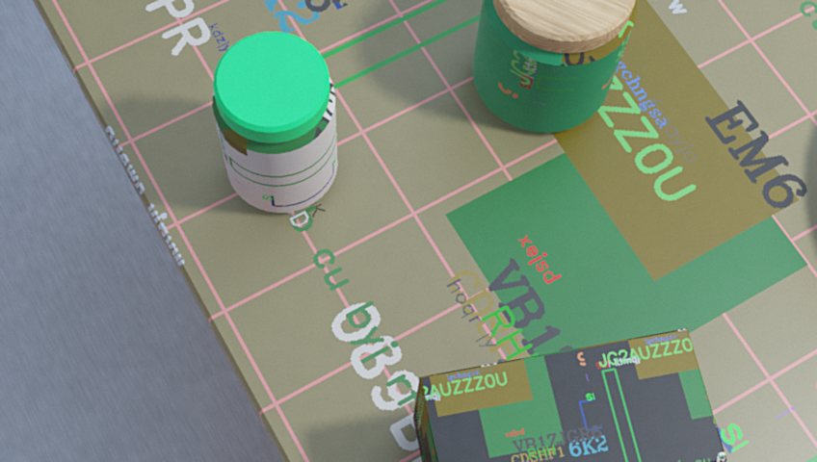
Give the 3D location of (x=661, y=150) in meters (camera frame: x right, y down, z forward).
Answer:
(0.143, -0.045, 0.688)

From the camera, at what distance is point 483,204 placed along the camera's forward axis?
26.40 inches

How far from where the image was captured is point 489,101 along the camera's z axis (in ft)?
2.233

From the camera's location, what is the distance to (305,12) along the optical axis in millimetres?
715

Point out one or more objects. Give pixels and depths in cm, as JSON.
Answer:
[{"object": "jar", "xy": [276, 120], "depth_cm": 57.8}]

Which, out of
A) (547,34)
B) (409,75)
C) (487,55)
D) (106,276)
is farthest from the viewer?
(106,276)

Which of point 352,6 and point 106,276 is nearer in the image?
point 352,6

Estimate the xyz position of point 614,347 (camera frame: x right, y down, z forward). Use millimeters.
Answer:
(95, 54, 561)

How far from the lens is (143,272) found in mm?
1333

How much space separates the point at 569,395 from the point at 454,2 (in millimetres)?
274

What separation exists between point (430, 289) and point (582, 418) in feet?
0.437

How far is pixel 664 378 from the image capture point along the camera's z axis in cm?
55.6

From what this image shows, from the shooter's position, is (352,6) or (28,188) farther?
(28,188)

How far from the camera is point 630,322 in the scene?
64.6 cm

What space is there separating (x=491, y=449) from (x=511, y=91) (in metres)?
0.207

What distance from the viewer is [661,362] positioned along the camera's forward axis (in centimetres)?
55.9

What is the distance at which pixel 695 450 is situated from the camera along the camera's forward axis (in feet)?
1.783

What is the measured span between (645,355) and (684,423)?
35 mm
